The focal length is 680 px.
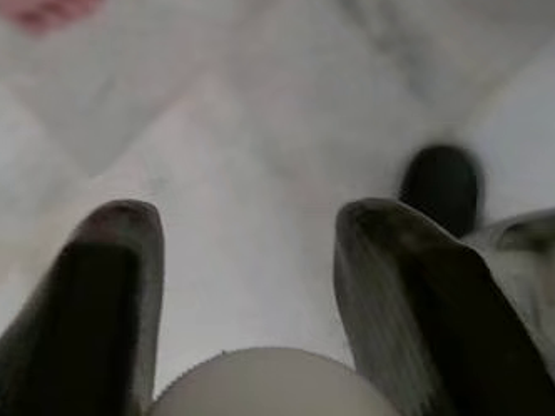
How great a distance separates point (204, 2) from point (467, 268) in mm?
594

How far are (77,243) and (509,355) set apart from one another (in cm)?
4.6

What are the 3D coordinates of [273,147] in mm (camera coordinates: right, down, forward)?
(-6, -57, 635)

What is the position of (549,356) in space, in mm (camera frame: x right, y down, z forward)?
(25, 14, 67)

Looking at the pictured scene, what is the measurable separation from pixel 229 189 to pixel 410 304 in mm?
577

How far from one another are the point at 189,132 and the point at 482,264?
1.909 feet

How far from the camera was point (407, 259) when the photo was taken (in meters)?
0.076

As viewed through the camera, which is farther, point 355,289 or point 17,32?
point 17,32

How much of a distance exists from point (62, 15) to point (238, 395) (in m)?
0.641

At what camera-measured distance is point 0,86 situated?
66.7 centimetres

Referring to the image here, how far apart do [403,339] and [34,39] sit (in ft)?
2.171

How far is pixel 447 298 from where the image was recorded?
7.0 centimetres

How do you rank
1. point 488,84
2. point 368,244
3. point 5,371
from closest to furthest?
point 5,371 < point 368,244 < point 488,84

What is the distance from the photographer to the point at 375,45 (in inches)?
24.21

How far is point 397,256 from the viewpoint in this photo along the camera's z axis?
7.7 centimetres

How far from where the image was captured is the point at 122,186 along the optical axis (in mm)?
656

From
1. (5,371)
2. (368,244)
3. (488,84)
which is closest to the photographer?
(5,371)

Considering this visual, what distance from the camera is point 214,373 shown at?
0.224 ft

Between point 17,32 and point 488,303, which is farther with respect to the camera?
point 17,32

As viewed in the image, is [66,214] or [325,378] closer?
[325,378]

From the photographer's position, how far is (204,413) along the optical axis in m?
0.065

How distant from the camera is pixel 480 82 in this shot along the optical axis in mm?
609

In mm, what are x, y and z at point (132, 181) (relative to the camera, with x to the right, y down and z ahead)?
(-144, -27, 655)
